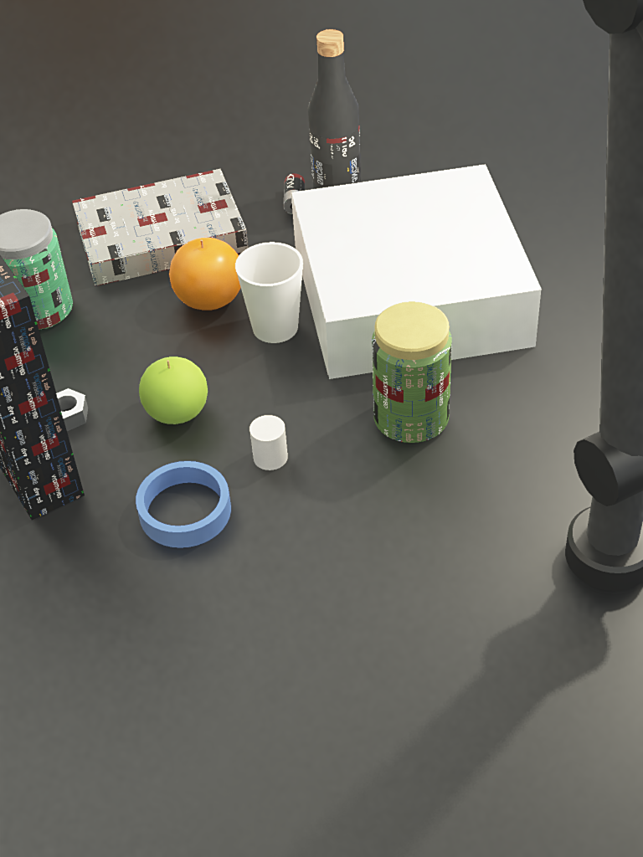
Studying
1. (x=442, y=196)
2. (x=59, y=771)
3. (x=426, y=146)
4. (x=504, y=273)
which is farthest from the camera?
(x=426, y=146)

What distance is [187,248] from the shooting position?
147.6 cm

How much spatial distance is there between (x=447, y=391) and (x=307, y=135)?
56.7cm

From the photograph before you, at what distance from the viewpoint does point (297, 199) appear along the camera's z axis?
151.2cm

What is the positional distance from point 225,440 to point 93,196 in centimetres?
42.8

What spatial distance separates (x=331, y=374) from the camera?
1.423 m

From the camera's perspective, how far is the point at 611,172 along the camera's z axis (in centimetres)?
95.5

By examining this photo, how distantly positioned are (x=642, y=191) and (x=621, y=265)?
0.220 ft

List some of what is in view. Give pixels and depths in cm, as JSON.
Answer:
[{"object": "box", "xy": [414, 258], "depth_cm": 143.0}, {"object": "cylinder", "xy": [269, 442], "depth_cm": 131.2}]

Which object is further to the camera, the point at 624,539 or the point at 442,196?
the point at 442,196

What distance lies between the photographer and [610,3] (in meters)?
0.863

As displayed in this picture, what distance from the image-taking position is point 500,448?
53.08 inches

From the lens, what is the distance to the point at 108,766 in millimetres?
1120

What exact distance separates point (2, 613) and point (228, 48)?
3.290 ft

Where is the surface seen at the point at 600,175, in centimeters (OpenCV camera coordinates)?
(35.3, -32.0, 165.6)

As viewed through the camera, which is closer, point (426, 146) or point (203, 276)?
point (203, 276)

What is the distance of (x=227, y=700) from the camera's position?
1.159 metres

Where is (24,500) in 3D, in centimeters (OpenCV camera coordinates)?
(-29.2, 7.0, 129.0)
